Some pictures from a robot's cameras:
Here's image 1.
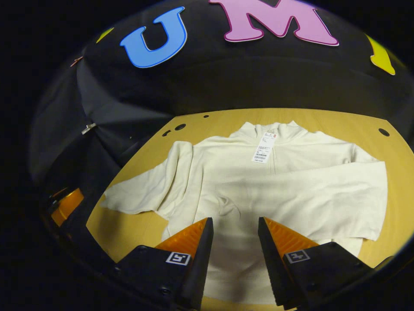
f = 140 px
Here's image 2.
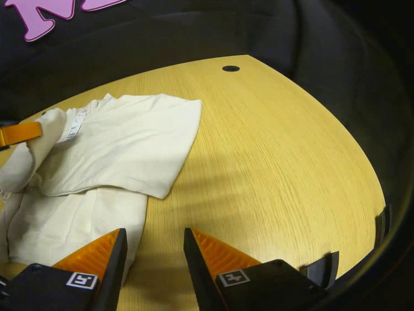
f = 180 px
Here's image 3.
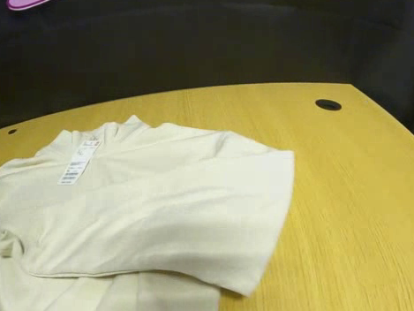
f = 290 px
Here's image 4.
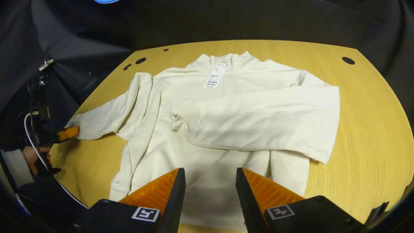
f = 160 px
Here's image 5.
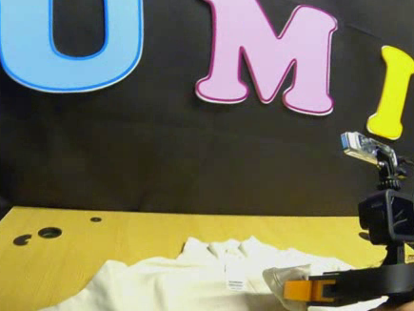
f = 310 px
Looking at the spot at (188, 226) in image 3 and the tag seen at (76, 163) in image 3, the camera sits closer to the spot at (188, 226) in image 3.
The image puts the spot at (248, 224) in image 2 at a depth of 19 cm.
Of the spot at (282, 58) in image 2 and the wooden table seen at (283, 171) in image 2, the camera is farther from the spot at (282, 58) in image 2.
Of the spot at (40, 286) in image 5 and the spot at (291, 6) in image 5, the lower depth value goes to the spot at (40, 286) in image 5.
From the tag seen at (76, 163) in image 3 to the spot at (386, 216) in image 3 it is 45 cm.
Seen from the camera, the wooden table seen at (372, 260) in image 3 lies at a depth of 23 cm.
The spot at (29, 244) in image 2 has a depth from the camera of 14 cm.
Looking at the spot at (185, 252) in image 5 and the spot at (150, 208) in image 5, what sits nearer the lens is the spot at (185, 252) in image 5.
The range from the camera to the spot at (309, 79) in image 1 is 29 cm.
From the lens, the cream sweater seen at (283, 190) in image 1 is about 21 cm away.
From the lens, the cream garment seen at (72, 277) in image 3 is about 23 cm away.
